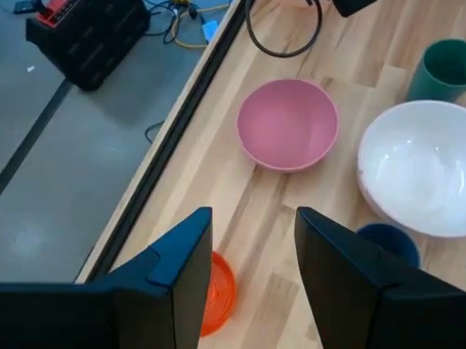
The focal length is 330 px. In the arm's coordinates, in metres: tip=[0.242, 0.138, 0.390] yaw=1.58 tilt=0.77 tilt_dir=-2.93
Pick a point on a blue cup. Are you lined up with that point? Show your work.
Blue cup: at (380, 234)
Going straight down, the gripper lands at: (282, 290)
Gap right in the picture ~ 0.124 m
Gap up in the picture ~ 0.058 m
Picture right, in the arm's axes = (cos(yaw), sin(yaw)) = (cos(1.58), sin(1.58)) = (-0.009, 1.000)
Picture up, in the arm's axes = (-sin(yaw), cos(yaw)) = (-1.000, -0.009)
Move = gap right * picture right + gap up * picture up = 0.124 * (-0.009, 1.000) + 0.058 * (-1.000, -0.009) = (-0.059, 0.123) m
Target = tip + move = (0.242, 0.138) + (-0.059, 0.123) = (0.183, 0.261) m
Distance to move = sqrt((-0.059)**2 + 0.123**2) = 0.136 m
Lined up (within 0.02 m)? 0.136 >= 0.02, so no
